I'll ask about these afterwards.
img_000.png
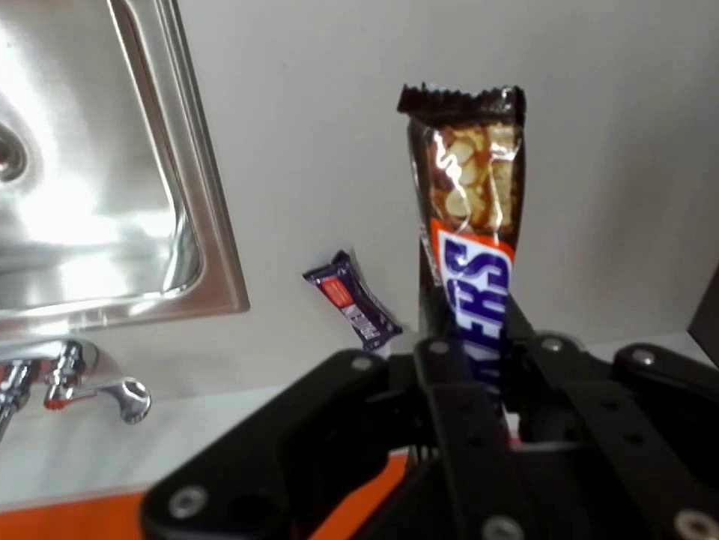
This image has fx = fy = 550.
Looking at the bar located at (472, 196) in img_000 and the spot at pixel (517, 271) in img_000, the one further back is the spot at pixel (517, 271) in img_000.
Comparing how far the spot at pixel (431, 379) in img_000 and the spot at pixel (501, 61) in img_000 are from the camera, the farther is the spot at pixel (501, 61) in img_000.
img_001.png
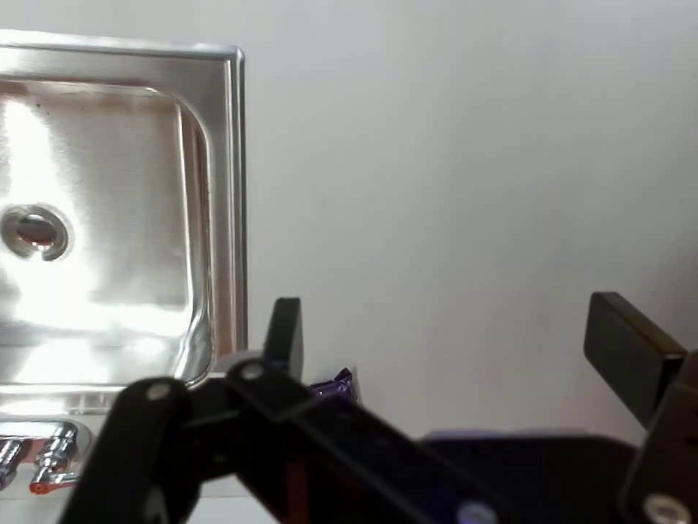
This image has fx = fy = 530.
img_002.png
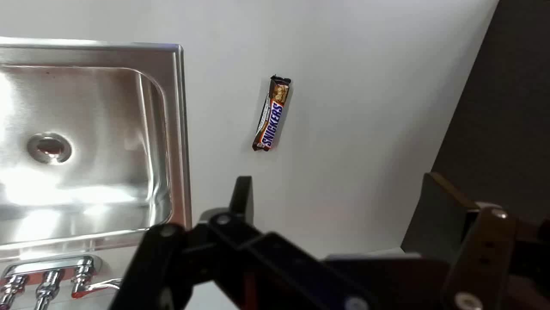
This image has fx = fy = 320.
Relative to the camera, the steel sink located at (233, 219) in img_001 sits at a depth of 18.3 in.
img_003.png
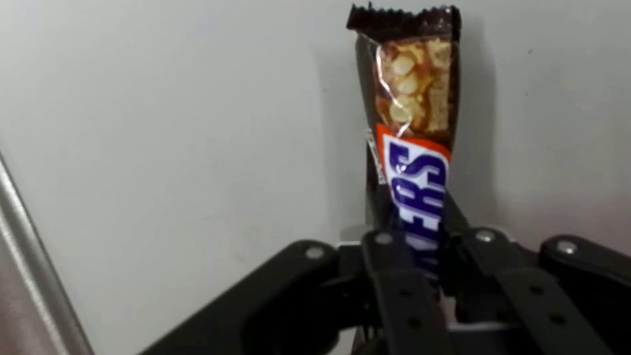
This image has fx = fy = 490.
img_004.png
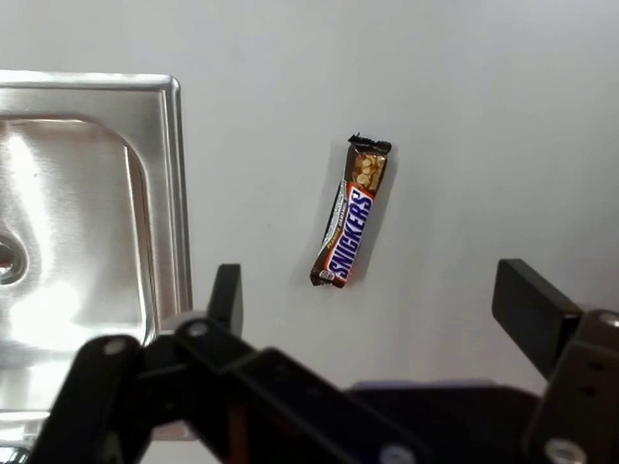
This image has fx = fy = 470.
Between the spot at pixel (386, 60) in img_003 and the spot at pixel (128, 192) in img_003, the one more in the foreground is the spot at pixel (386, 60) in img_003.
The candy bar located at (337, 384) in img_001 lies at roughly 21.3 in from the camera.
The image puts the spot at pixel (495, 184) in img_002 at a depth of 21.2 in.
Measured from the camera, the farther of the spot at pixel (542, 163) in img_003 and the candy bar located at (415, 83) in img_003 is the spot at pixel (542, 163) in img_003.
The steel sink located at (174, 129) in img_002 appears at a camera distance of 19.3 in.
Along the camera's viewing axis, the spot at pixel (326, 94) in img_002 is 20.9 in out.
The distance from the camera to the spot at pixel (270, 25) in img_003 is 6.2 in.
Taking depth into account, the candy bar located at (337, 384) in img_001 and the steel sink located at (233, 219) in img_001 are 7.9 in apart.
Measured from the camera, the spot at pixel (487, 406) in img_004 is 3.7 in away.
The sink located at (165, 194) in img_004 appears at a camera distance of 14.7 in.
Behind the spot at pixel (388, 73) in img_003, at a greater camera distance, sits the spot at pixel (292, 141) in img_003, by 1.2 in.
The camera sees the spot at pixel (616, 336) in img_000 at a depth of 25.6 in.
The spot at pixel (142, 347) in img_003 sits 7.6 in from the camera.
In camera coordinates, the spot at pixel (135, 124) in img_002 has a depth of 22.4 in.
